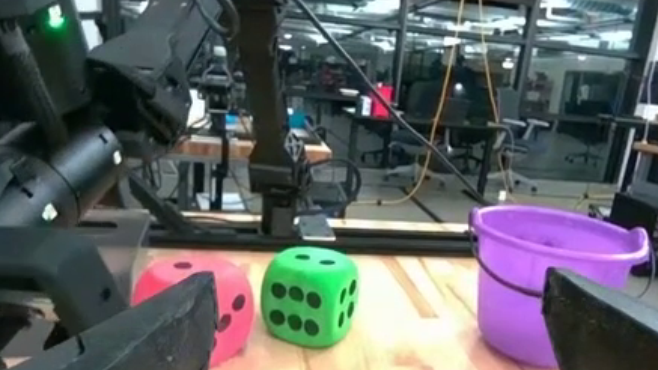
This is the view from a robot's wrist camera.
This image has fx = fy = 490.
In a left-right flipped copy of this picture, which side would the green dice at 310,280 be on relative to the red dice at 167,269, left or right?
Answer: left
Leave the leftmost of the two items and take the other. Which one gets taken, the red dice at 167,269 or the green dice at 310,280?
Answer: the green dice
